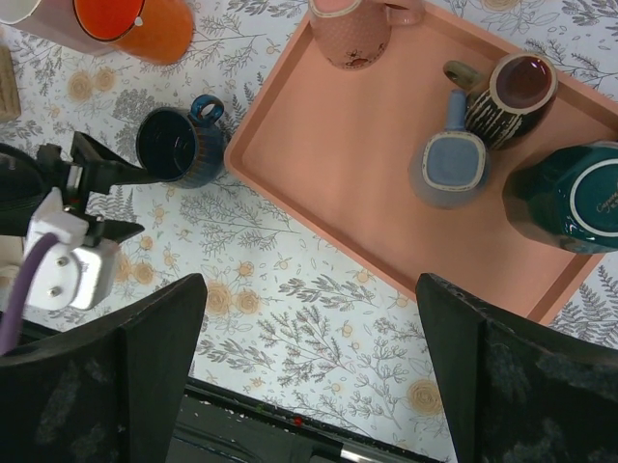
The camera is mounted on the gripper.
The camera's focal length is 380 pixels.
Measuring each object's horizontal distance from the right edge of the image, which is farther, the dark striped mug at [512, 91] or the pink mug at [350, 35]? the pink mug
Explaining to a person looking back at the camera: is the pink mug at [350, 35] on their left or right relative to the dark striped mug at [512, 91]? right
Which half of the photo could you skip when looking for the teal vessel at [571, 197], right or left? left
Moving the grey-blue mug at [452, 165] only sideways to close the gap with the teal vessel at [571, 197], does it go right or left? right
